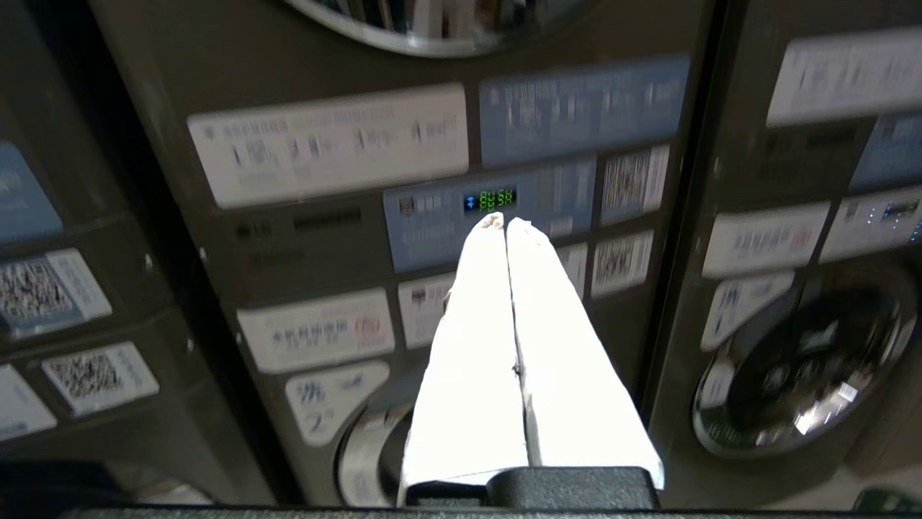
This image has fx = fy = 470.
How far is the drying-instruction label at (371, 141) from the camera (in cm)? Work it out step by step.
True size ≈ 28.3 cm
Endpoints: (201, 162), (467, 130)
Size in the image = sqrt((467 - 201)^2 + (162 - 130)^2) = 268 px
Depth = focal length * true size / size in the image = 470 * 28.3 / 268 = 49.6 cm
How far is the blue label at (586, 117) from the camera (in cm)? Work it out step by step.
True size ≈ 9.9 cm
Endpoints: (580, 70), (591, 150)
Size in the image = sqrt((591 - 580)^2 + (150 - 70)^2) = 81 px
Depth = focal length * true size / size in the image = 470 * 9.9 / 81 = 57.4 cm
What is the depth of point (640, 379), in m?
0.992
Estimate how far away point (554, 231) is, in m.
0.645
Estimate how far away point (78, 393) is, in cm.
58.6
